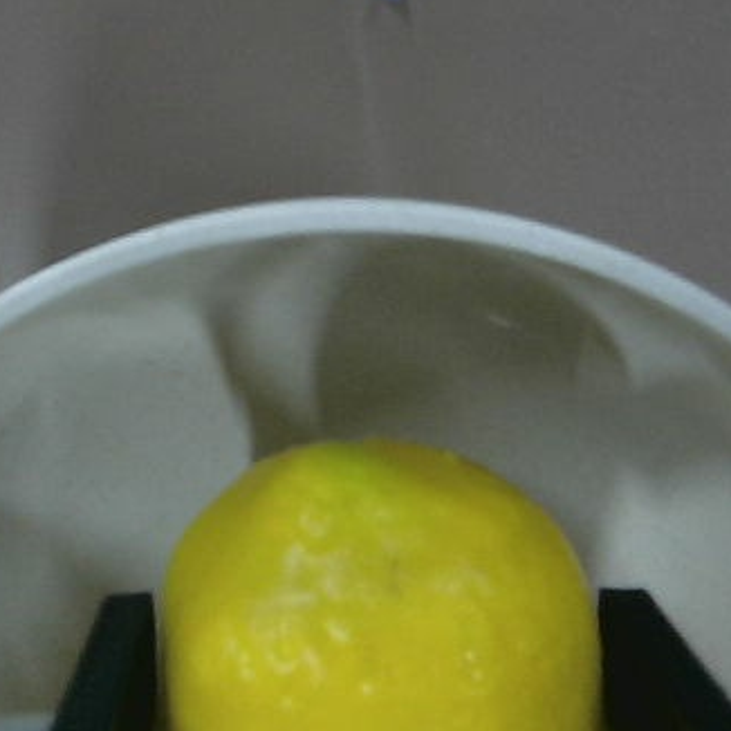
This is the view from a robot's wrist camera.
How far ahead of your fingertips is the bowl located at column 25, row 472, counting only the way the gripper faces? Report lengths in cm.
2.0
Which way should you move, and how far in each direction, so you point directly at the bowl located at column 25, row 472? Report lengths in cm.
5.8 to the left and 2.0 up
